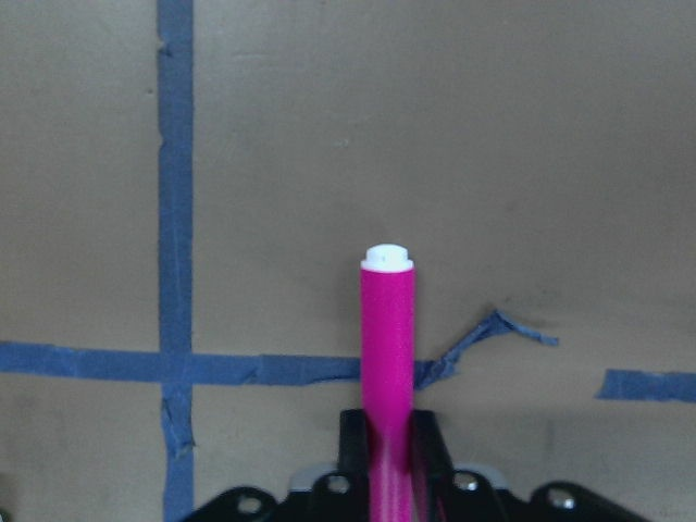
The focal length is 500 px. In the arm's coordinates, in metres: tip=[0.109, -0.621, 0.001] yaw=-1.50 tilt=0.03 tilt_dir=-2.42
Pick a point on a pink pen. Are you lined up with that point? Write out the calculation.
Pink pen: at (387, 272)
Where the gripper would land: (388, 447)
Error right in the image ≈ 0.000 m
Error up in the image ≈ 0.058 m
Image right, in the arm's axes = (cos(yaw), sin(yaw)) = (cos(-1.50), sin(-1.50)) = (0.071, -0.997)
Image up, in the arm's axes = (-sin(yaw), cos(yaw)) = (0.997, 0.071)
Move = error right · image right + error up · image up = 0.000 · (0.071, -0.997) + 0.058 · (0.997, 0.071) = (0.058, 0.004) m
New position = tip + move = (0.109, -0.621) + (0.058, 0.004) = (0.167, -0.617) m
Distance to move = √(0.058² + 0.004²) = 0.058 m
Lined up (within 0.02 m)? 0.058 ≥ 0.02, so no
